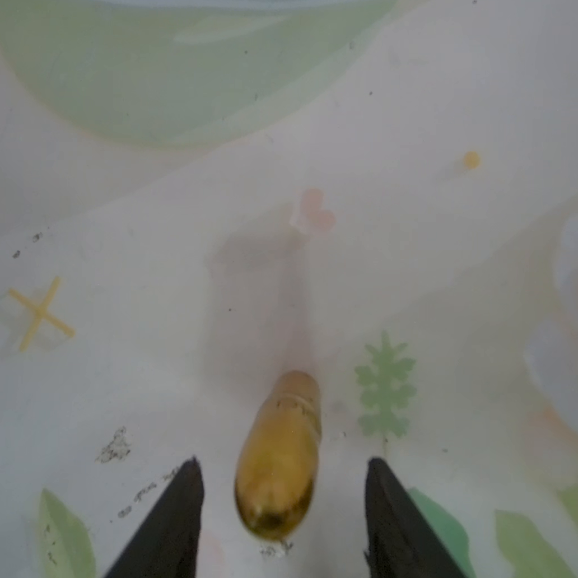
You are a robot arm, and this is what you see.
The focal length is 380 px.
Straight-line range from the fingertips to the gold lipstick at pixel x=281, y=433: 0.6 in.
